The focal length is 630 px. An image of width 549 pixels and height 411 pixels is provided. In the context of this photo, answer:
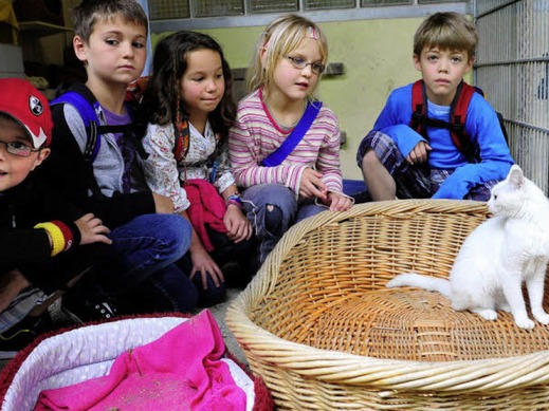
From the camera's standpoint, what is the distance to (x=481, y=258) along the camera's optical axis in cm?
150

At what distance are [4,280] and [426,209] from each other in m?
1.17

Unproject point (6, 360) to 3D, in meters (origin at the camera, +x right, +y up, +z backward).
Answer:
(-0.74, -0.43, -1.77)

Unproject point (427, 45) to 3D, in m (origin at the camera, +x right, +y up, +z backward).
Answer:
(0.55, 0.57, -2.23)

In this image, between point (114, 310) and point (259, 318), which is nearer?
point (259, 318)

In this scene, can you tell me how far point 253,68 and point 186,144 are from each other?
0.44 m

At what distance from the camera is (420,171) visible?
7.63 feet

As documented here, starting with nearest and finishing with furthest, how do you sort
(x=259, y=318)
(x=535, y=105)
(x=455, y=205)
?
(x=259, y=318) → (x=455, y=205) → (x=535, y=105)

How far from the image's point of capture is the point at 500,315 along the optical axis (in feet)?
5.20

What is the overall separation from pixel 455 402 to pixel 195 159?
1.29 meters

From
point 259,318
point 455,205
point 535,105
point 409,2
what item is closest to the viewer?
point 259,318

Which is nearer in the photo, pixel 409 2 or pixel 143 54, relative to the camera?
pixel 143 54

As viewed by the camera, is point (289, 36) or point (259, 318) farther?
point (289, 36)

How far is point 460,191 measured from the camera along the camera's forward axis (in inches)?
81.9

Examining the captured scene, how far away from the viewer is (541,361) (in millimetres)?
977

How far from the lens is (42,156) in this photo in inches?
60.2

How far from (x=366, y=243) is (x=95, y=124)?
2.78 feet

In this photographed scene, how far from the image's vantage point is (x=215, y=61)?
2.01m

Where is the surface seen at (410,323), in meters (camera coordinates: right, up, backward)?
(0.35, -0.30, -1.60)

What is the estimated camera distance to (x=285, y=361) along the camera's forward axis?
3.50 feet

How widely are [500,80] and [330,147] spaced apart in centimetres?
92

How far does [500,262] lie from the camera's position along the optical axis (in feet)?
4.79

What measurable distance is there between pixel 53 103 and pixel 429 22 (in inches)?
52.7
